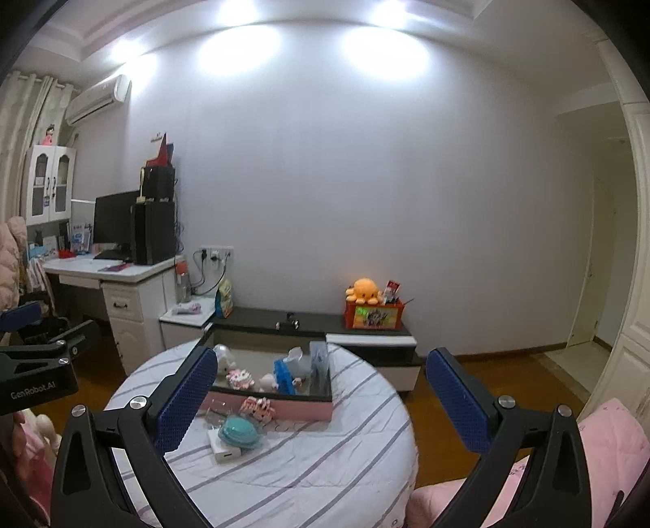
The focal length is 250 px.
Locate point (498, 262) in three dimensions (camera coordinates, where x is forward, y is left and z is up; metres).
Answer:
(1.520, -1.327, 0.124)

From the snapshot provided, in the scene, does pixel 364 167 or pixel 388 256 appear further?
pixel 388 256

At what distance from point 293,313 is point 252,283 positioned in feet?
1.087

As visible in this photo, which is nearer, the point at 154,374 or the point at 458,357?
the point at 154,374

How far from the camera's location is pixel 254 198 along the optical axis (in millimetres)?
1420

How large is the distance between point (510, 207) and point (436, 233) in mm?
715

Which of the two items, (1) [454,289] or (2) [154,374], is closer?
(2) [154,374]

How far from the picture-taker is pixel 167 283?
4.305 ft

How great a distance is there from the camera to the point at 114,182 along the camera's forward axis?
135.9cm

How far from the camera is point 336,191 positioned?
1.416m

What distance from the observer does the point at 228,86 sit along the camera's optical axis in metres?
1.217

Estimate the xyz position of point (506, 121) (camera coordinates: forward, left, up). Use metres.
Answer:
(1.236, -1.449, 1.218)

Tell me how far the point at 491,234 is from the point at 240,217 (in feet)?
5.613

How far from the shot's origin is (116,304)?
1.023 meters

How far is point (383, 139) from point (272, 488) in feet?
5.352

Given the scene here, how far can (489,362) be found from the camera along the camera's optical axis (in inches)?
66.28

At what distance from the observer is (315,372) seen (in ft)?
1.404
